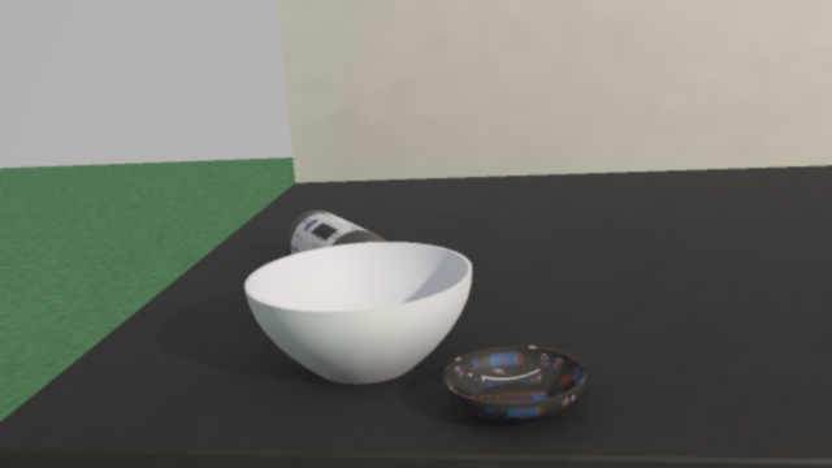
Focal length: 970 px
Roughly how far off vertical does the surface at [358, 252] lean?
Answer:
Approx. 8°
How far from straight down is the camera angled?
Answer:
Approx. 75°
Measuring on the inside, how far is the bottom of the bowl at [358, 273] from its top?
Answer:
Approx. 65 mm
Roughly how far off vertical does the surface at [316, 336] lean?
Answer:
Approx. 20°
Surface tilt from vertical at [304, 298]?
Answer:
Approx. 32°
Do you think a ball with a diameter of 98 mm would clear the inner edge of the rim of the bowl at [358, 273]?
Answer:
Yes
